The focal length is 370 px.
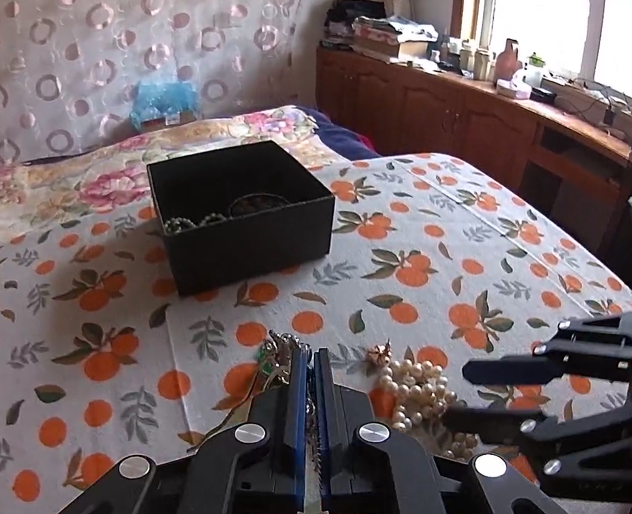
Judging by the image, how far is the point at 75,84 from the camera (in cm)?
150.2

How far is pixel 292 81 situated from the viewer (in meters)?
2.132

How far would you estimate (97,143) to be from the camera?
5.768ft

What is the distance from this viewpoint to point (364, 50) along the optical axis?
180.7 centimetres

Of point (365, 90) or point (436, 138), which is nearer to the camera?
point (436, 138)

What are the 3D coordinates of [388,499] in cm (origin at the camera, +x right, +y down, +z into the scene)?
(1.4, 4.6, 5.9)

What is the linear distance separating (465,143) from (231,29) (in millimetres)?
1413

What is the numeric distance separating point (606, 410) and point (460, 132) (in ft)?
4.799

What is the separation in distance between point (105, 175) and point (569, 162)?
1595 millimetres

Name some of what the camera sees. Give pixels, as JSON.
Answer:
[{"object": "black box", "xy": [245, 214]}]

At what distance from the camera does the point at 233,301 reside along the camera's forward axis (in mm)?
263

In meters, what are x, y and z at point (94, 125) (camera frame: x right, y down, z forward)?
(-1.221, -0.741, 1.694)

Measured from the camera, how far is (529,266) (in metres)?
0.317

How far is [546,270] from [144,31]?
209.8cm

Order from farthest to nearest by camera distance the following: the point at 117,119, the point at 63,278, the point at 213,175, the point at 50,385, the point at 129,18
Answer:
the point at 117,119, the point at 129,18, the point at 213,175, the point at 63,278, the point at 50,385

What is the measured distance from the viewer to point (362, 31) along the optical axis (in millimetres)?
1717

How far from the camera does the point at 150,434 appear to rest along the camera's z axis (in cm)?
17.6
